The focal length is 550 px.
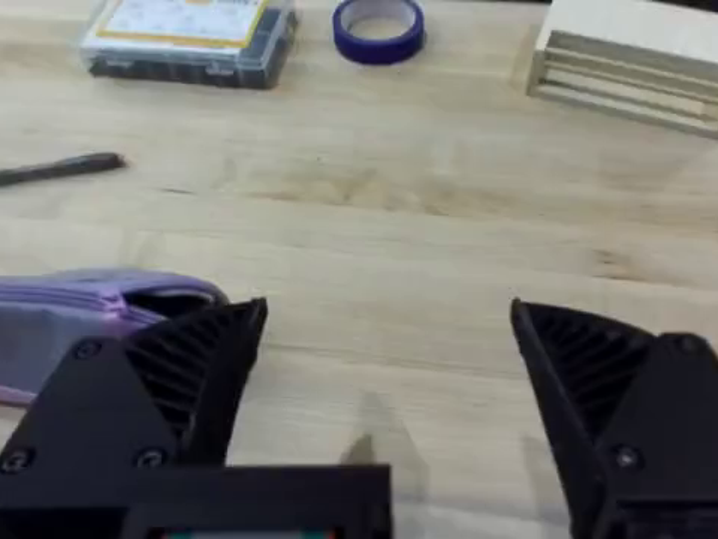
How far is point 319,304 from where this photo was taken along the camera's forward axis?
1.375 ft

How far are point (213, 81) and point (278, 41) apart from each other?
77 millimetres

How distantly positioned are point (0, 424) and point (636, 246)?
484 millimetres

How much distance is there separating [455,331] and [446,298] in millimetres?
28

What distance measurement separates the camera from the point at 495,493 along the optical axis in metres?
0.343

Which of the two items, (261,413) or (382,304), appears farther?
(382,304)

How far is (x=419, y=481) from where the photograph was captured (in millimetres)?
350

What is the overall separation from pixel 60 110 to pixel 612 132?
532 mm

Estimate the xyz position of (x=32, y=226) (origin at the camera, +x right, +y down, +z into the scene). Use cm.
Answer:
(-27.5, -3.6, 47.3)

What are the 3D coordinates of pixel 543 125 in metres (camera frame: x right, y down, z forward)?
(0.174, -0.136, 0.507)

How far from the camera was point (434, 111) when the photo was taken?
0.523m

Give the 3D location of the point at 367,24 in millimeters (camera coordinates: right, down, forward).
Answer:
(9, -268, 595)

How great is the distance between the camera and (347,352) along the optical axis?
1.303 ft

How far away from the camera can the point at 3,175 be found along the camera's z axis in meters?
0.495

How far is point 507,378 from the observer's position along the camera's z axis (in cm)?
38.0

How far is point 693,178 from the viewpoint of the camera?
46.3 cm

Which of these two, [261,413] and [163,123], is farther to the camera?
[163,123]

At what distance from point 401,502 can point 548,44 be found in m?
0.417

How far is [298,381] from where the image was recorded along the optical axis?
15.29 inches

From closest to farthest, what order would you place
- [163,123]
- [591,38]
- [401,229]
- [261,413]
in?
[261,413]
[401,229]
[591,38]
[163,123]

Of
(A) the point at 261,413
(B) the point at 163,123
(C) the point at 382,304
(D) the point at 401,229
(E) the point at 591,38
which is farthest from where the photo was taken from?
(B) the point at 163,123

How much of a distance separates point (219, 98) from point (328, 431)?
352mm

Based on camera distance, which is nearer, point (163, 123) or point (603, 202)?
point (603, 202)
